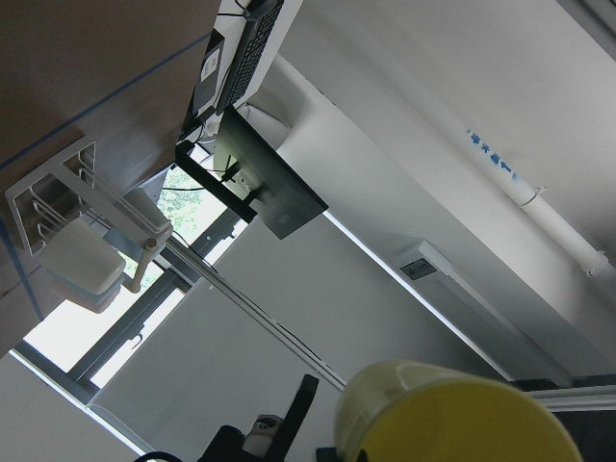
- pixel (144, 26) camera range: 0.53 m
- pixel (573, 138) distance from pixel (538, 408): 2.69 m
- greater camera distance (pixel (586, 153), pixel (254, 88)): pixel (586, 153)
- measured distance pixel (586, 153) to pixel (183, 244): 2.29 m
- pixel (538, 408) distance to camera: 0.22 m
